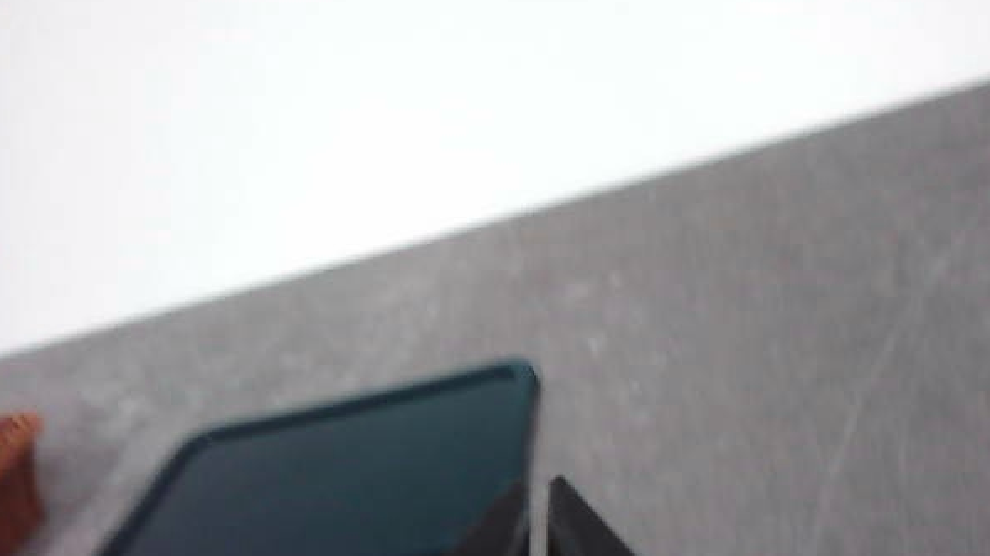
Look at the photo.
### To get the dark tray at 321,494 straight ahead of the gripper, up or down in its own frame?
down

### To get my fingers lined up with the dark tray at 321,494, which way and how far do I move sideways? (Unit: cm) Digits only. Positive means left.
12

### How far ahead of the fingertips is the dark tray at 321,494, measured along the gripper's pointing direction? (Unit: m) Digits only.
0.27

